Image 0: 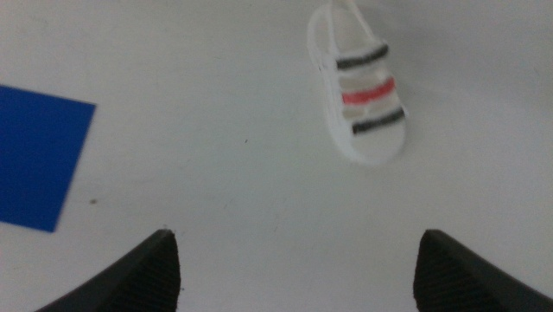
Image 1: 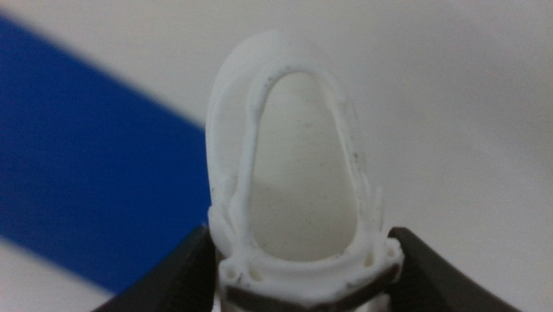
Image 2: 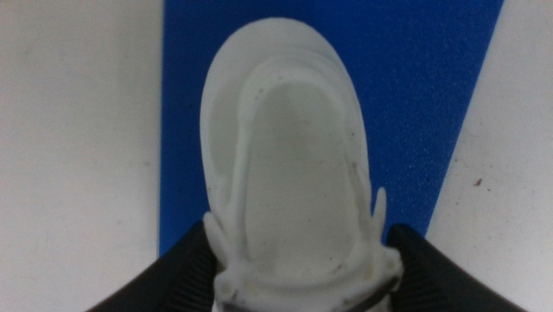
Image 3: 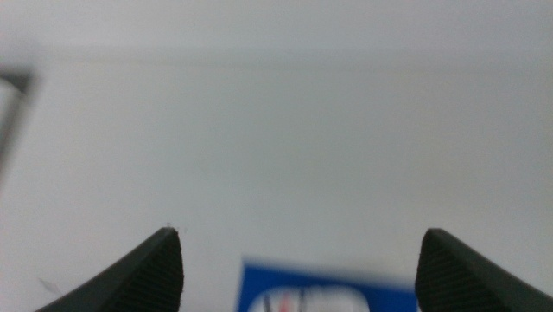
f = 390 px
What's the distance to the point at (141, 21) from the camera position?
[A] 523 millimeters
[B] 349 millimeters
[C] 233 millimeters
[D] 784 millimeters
A
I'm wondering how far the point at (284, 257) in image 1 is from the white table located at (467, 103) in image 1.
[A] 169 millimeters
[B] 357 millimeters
A
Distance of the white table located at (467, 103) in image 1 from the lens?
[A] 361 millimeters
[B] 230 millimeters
B
